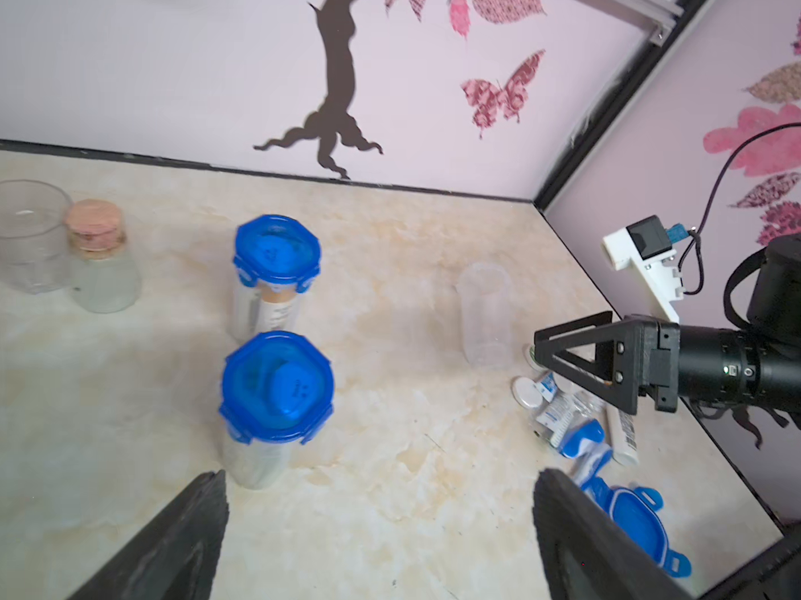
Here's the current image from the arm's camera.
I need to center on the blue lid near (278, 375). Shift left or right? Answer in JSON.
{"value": "left"}

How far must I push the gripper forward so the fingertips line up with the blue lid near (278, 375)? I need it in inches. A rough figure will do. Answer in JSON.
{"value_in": 7}

